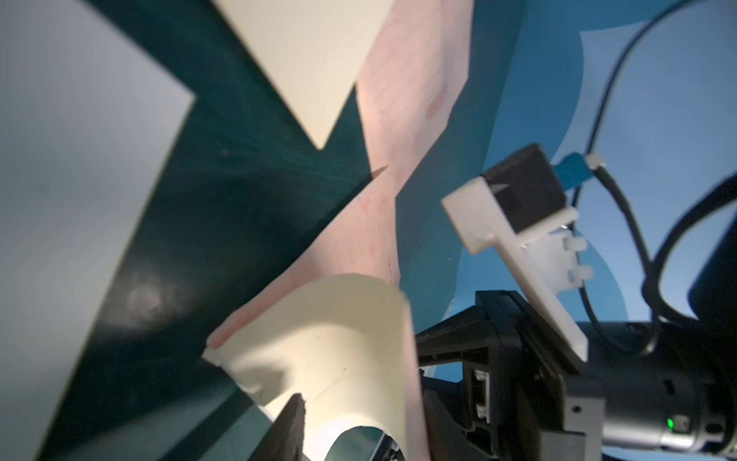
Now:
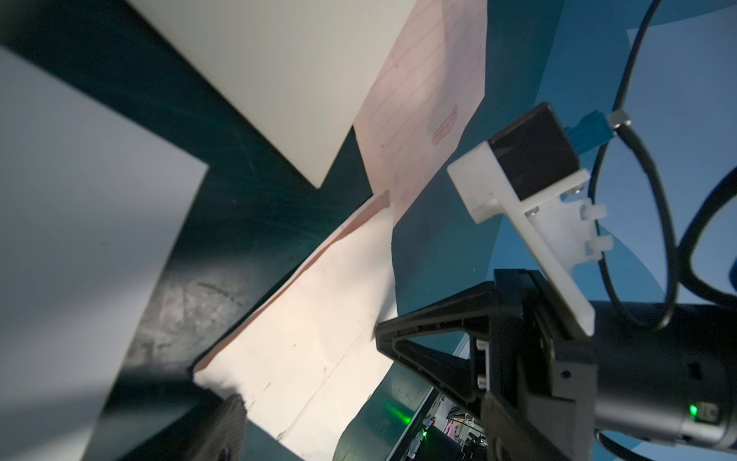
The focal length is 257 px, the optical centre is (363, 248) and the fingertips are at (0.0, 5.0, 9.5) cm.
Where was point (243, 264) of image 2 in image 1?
[237, 234]
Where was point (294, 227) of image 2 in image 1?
[292, 196]
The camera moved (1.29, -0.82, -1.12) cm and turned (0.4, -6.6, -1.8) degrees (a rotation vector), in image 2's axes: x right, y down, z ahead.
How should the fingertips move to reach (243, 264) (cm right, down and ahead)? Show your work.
Match in image 1: (237, 234)
Lens distortion: small, but non-square pixels can throw off triangulation
Depth ≈ 8.0 cm
Right of the camera = (x − centre x) × depth / focal length = (243 − 363) × 8.0 / 257 = -3.7 cm
Down from the camera = (y − centre y) × depth / focal length = (264 − 248) × 8.0 / 257 = 0.5 cm
From the fingertips = (right, down, depth) − fingertips = (-3.7, 0.5, 8.0) − (0.0, 5.0, 9.5) = (-3.7, -4.5, -1.5) cm
Between the fingers? no
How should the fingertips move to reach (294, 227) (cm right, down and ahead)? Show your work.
Match in image 1: (292, 196)
Lens distortion: small
Without the rotation = (292, 196) rotated by (-0.4, 6.6, 1.8) degrees = (325, 197)
Parallax in x = 325 − 294 = 31 px
Pixels from centre = 325 − 363 = -38 px
Depth = (focal length × move right − pixels from centre × move ahead) / parallax = (257 × 1.29 − (-38) × (-1.12)) / 31 = (331.53 − 42.56) / 31 = 288.97 / 31 = 9.3 cm
Right of the camera = (x − centre x) × depth / focal length = (294 − 363) × 9.3 / 257 = -2.5 cm
Down from the camera = (y − centre y) × depth / focal length = (227 − 248) × 9.3 / 257 = -0.8 cm
From the fingertips = (right, down, depth) − fingertips = (-2.5, -0.8, 9.3) − (0.0, 5.0, 9.5) = (-2.5, -5.8, -0.2) cm
Between the fingers? no
